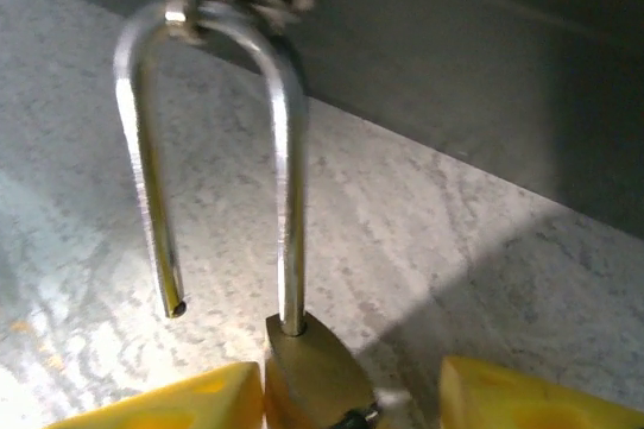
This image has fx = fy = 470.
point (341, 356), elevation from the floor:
0.019 metres
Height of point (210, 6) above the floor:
0.058 metres
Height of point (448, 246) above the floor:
0.000 metres
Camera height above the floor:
0.101 metres
